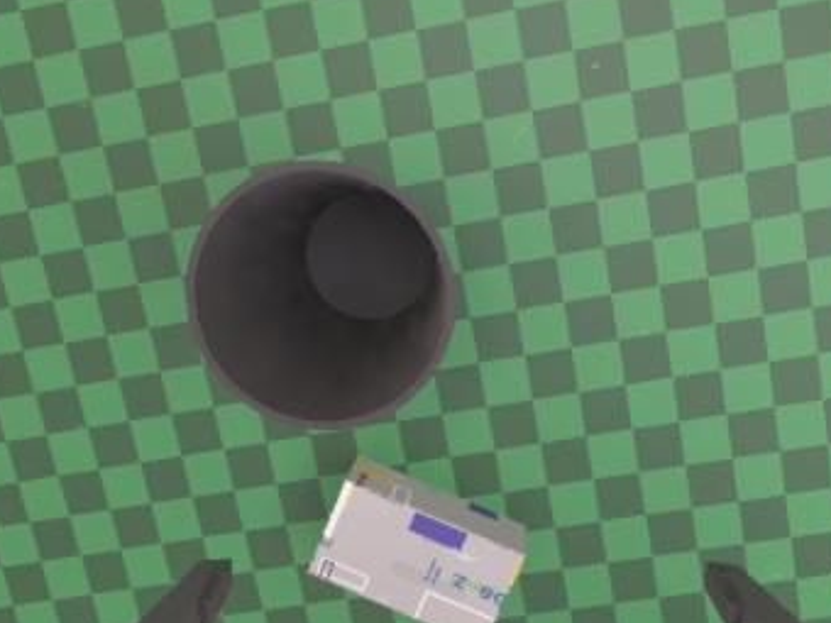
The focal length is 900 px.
Align with the cup: left or right?
Left.
Is the box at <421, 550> within a radius of 30 centimeters around the gripper fingertips?
Yes.
How far ahead of the fingertips, along the gripper's axis, is the cup?
23.4 centimeters.
gripper to the spot at <326, 343>: go left or go right?
Left.
How deep is the spot at <326, 343> relative to the fingertips, in the gripper's pointing direction?
19.6 centimeters.
In the gripper's own coordinates, how far up or down is the cup from its approach axis?
Up by 0.6 centimeters.
